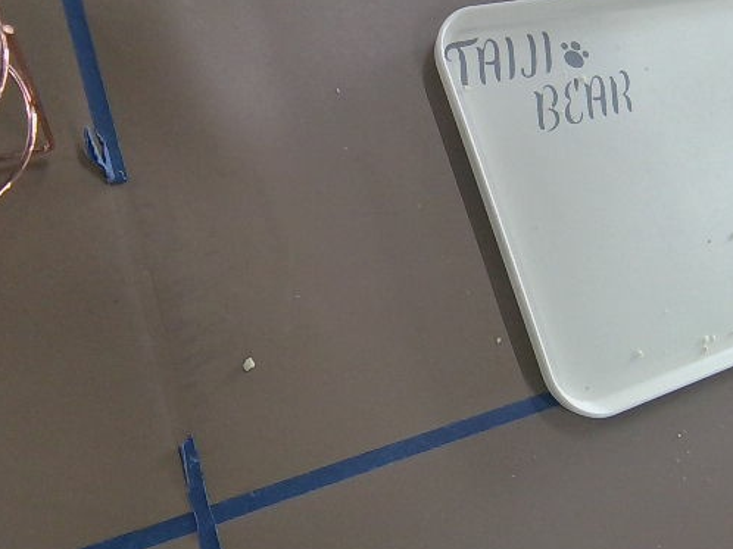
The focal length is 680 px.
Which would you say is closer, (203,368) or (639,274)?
(203,368)

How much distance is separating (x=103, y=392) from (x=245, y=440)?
74 millimetres

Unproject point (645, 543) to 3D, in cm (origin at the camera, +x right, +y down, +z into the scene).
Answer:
(16.7, 16.2, 40.5)

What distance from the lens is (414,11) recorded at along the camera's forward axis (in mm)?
438

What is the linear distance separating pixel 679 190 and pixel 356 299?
0.807ft

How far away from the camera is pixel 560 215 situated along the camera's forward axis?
436mm

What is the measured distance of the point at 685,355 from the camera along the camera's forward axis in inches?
17.35

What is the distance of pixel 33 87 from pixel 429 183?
22.0cm

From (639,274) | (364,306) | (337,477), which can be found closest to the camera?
(337,477)

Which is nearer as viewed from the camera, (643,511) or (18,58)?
(18,58)

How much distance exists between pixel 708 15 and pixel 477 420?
1.176 feet

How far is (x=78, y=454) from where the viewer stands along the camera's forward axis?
327 millimetres

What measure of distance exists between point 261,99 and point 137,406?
0.183 meters

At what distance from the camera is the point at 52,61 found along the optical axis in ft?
1.195

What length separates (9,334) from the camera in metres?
0.330

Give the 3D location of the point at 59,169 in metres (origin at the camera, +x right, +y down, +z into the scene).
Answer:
(-0.157, -0.053, 0.353)

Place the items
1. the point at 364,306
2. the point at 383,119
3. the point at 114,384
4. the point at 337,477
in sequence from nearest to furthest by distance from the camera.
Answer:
the point at 114,384
the point at 337,477
the point at 364,306
the point at 383,119

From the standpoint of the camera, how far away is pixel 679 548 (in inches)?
16.17

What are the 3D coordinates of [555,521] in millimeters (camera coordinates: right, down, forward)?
(109, 143, 391)

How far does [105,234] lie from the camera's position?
1.158 ft

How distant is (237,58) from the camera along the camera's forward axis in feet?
1.298

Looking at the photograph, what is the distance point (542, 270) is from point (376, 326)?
0.377 ft

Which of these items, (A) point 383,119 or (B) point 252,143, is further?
(A) point 383,119
